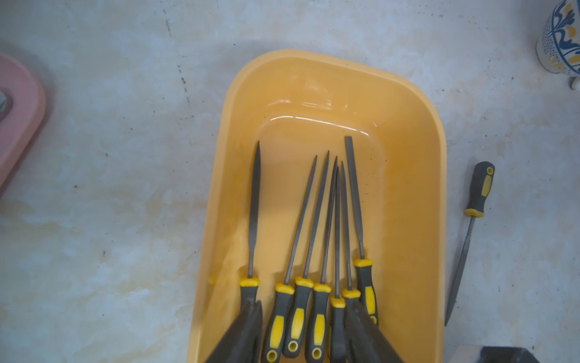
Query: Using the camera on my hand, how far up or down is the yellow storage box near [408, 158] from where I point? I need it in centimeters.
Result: Estimate: 3.0 centimetres up.
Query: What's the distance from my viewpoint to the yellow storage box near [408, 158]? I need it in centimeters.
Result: Depth: 18.0 centimetres.
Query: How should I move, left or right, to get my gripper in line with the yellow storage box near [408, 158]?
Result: That's right.
